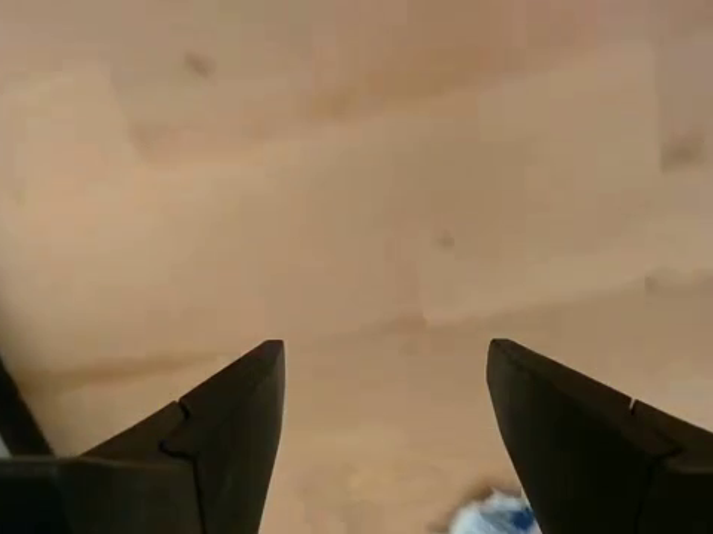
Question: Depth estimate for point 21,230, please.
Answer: Approximately 8.4 inches

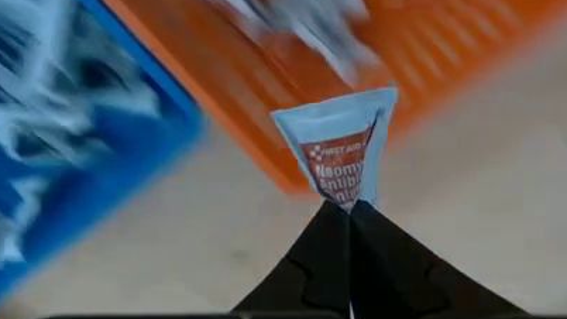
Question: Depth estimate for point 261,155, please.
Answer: Approximately 5.8 inches

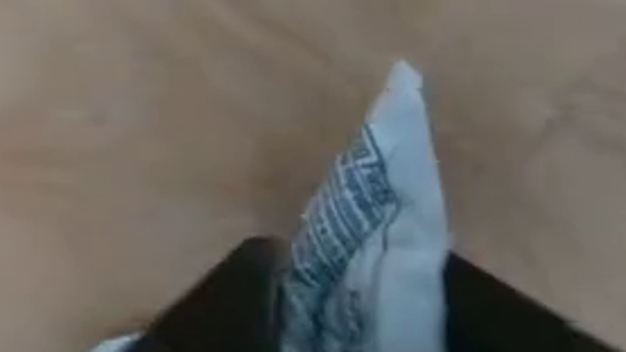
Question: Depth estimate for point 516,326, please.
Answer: Approximately 3.0 inches

